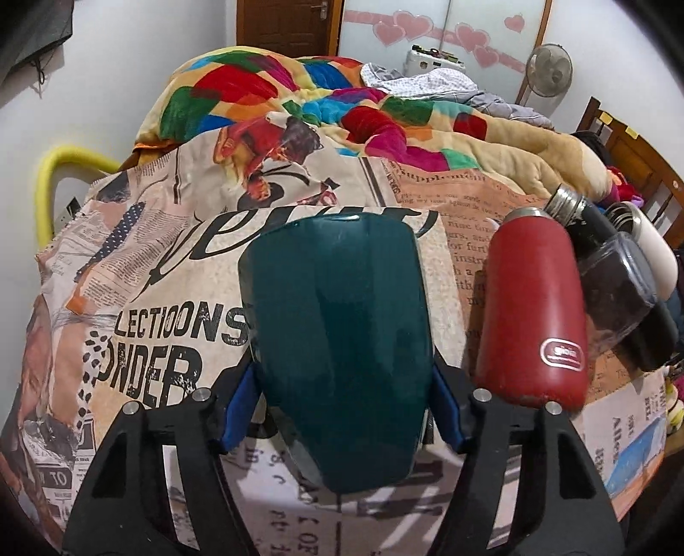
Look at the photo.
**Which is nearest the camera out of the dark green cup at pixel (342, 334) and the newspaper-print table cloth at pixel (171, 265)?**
The dark green cup.

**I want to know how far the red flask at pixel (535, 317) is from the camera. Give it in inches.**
Approx. 3.4 in.

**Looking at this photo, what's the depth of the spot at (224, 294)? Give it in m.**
Approx. 0.145 m.

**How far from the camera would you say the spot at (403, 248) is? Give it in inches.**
Approx. 3.5 in.

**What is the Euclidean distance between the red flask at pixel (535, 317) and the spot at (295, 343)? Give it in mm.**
Approx. 96 mm.

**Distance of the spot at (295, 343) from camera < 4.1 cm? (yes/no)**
No.

